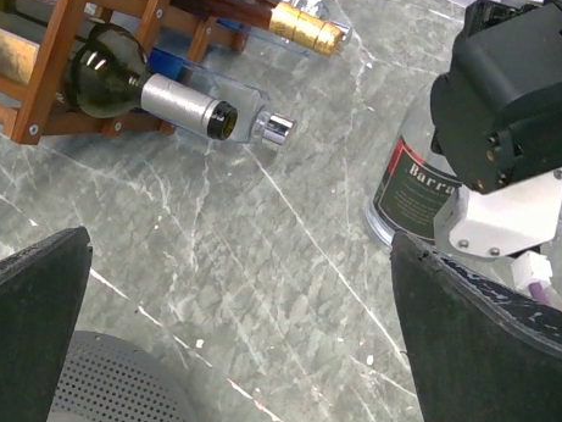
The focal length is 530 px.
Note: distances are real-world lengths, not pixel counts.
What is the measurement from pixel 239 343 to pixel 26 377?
345 millimetres

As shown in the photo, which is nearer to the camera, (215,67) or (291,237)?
(291,237)

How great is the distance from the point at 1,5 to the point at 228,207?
0.859 feet

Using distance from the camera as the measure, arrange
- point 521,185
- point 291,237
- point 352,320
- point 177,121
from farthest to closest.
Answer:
point 291,237
point 352,320
point 177,121
point 521,185

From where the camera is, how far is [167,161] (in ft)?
1.786

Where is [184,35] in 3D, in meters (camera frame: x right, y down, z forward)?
(-0.104, -0.189, 0.556)

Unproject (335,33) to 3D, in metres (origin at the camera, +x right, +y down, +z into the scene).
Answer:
(0.049, -0.160, 0.469)

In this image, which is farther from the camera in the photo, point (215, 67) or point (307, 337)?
point (215, 67)

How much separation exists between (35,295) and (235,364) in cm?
34.1

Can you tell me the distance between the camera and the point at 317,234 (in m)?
0.511

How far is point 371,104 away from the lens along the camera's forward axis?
2.013ft

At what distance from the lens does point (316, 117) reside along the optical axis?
594mm

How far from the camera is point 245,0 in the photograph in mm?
475

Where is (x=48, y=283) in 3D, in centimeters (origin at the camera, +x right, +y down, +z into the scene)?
(-5.4, 1.7, 12.1)

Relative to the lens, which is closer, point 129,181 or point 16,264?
point 16,264

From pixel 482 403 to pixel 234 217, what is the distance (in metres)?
0.430

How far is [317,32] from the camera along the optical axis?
46.8cm

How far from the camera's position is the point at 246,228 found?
19.99 inches

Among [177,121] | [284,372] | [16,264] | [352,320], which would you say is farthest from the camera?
[352,320]

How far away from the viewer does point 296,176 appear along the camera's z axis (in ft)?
1.794

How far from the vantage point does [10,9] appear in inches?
15.45

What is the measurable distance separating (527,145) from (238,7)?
1.120ft

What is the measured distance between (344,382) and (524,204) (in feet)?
0.705
